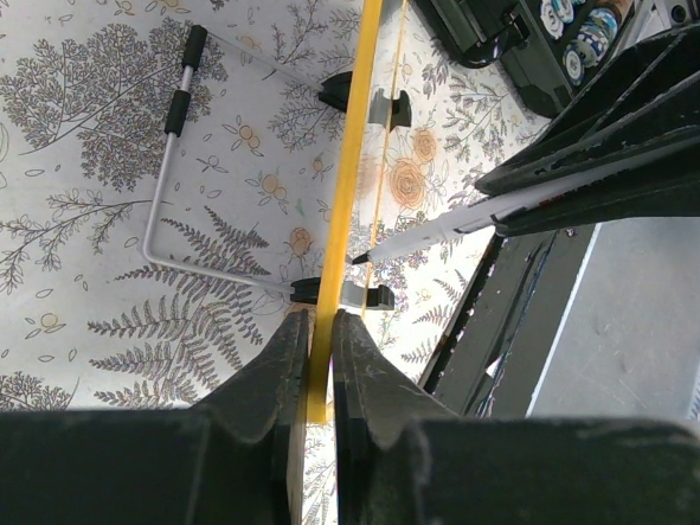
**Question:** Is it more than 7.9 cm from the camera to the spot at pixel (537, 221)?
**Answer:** yes

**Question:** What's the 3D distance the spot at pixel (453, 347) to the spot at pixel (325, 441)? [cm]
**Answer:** around 14.6 cm

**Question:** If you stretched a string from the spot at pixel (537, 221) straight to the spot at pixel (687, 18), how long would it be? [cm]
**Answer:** around 8.6 cm

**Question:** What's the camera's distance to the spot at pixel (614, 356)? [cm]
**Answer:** around 61.2 cm

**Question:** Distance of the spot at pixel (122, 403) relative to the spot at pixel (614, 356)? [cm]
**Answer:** around 55.4 cm

